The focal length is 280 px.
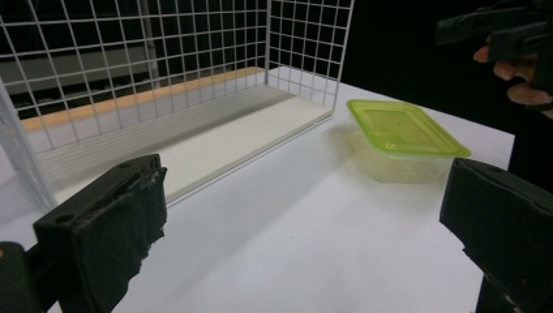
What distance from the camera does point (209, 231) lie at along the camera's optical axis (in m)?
0.26

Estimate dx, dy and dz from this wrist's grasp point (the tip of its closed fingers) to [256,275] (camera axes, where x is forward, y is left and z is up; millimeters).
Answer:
(108, 26, -86)

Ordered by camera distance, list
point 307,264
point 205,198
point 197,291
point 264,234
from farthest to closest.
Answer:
point 205,198
point 264,234
point 307,264
point 197,291

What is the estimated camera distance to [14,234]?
0.765 feet

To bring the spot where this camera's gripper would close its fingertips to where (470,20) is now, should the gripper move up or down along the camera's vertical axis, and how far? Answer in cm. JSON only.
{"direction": "up", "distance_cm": 15.0}

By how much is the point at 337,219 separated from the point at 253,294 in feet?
0.37

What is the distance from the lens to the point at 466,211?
84mm

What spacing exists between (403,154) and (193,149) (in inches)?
9.45

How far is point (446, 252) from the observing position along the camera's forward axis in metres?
0.25

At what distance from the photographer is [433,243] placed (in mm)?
262

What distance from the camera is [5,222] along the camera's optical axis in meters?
0.24

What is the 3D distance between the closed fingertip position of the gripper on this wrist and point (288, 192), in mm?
200

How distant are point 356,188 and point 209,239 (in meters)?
0.17

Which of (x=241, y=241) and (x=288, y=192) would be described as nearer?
(x=241, y=241)

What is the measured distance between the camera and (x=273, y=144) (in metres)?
0.38

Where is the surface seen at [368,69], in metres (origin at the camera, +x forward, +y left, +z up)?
(0.749, -0.243, 0.231)

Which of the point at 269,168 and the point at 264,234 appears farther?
the point at 269,168

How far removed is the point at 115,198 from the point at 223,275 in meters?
0.17

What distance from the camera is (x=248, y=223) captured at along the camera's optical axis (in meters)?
0.27

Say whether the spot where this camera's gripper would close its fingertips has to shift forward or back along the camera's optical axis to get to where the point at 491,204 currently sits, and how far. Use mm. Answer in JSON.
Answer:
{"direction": "back", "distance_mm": 37}

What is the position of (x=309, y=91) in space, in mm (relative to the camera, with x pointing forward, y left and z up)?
(566, -66, 130)

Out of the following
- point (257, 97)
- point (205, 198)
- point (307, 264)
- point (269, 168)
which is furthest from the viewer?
point (257, 97)

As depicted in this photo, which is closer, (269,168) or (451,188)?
(451,188)

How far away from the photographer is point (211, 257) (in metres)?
0.23

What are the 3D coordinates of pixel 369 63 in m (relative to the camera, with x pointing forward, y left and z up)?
(0.740, -0.244, 0.245)

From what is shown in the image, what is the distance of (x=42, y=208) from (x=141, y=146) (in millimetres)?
113

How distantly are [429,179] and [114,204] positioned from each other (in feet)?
1.19
